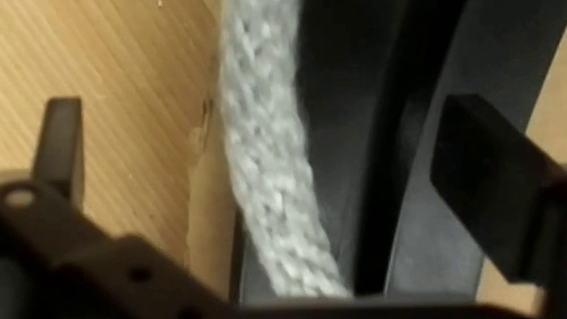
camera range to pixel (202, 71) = 25.6 cm
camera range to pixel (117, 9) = 24.2 cm
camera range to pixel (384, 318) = 9.9 cm
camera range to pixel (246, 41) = 16.0 cm
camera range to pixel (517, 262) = 15.1 cm
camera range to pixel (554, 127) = 21.5 cm
